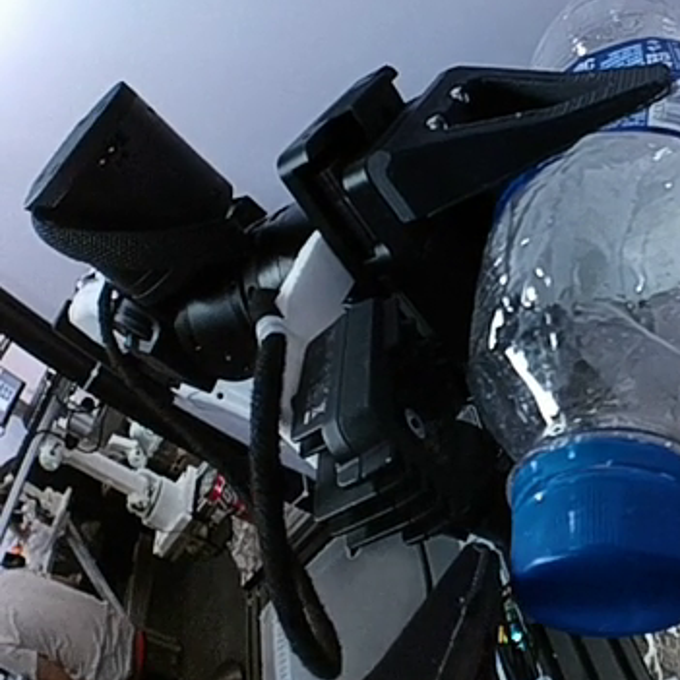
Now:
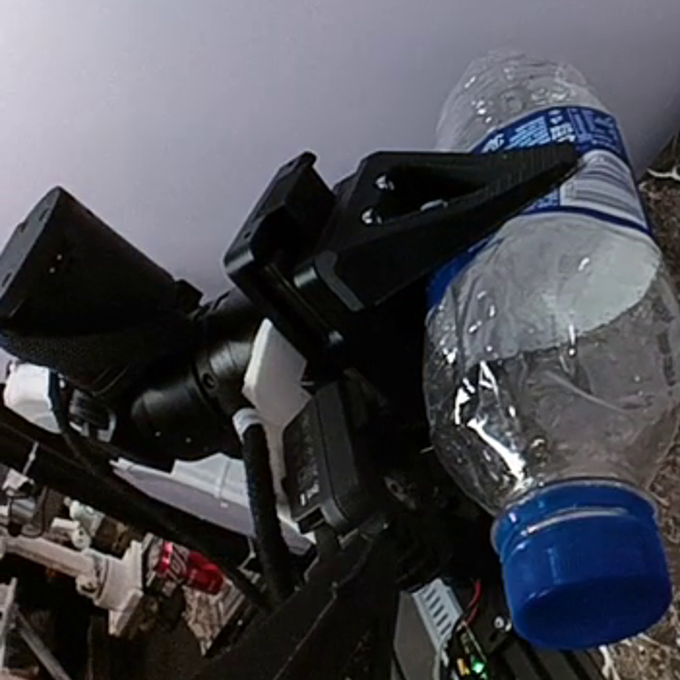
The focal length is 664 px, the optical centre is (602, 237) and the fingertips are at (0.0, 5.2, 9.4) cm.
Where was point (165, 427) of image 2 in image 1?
[206, 342]
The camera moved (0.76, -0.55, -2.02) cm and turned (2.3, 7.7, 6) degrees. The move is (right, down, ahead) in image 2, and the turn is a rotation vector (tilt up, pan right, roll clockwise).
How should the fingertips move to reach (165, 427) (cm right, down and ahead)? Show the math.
In image 1: (206, 342)
Lens distortion: too large to triangulate
Depth by eye: about 21.3 cm
Right of the camera: about -17.0 cm
Down from the camera: about 7.4 cm
From the fingertips = (right, down, depth) - fingertips = (-17.0, 7.4, 21.3) - (0.0, 5.2, 9.4) = (-17.0, 2.2, 11.9) cm
Between the fingers? no
